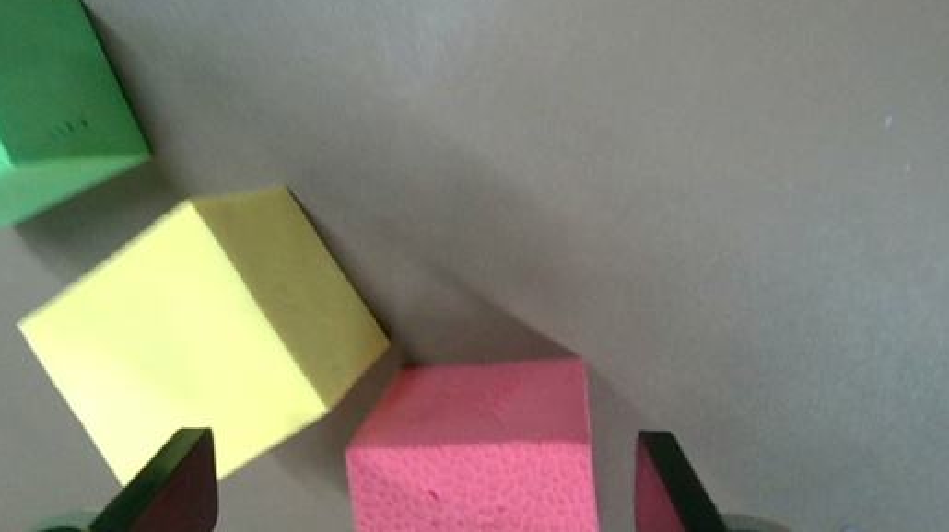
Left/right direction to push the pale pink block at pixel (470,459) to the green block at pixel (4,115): left.
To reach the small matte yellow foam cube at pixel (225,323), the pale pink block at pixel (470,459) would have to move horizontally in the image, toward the left.
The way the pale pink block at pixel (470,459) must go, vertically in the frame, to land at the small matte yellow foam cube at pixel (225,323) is up.
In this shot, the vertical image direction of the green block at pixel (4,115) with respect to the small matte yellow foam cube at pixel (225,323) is up.
